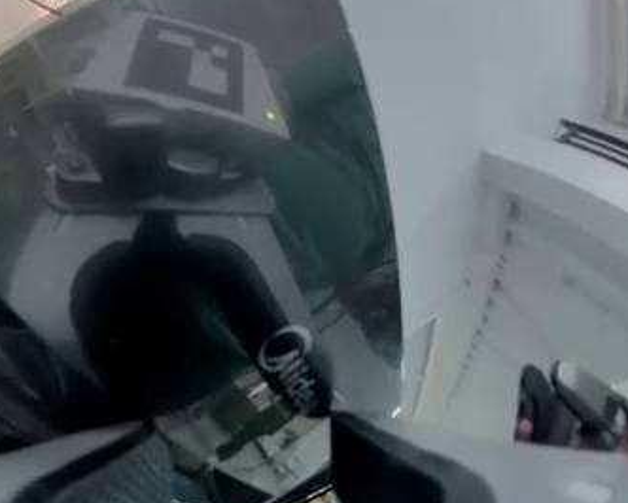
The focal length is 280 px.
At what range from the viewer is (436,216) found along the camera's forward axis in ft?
5.548

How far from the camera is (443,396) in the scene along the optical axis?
147.76 inches

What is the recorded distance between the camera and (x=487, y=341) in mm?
2710

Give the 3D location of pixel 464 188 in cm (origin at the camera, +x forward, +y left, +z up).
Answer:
(170.1, -90.9, 38.3)

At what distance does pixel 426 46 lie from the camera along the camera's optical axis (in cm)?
111.1

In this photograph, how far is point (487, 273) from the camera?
2284mm

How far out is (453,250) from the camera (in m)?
1.988

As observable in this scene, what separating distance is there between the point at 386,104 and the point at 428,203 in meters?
0.633

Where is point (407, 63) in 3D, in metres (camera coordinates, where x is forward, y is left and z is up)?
(1.107, -0.416, 0.775)

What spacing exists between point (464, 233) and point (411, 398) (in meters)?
2.845

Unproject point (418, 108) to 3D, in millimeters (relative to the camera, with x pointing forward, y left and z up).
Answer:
(1248, -487, 637)

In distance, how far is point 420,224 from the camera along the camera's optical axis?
1.650m

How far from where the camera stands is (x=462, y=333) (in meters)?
2.800

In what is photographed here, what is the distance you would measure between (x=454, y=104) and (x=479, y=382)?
3027 millimetres

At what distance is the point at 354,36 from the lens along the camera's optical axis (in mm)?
952
